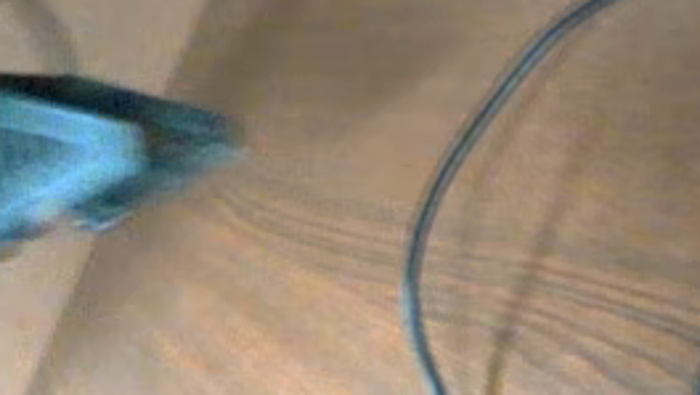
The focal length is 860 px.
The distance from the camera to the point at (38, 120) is 27.1 centimetres.
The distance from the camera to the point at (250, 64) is 77.0 centimetres.
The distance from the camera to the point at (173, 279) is 72.4 centimetres.
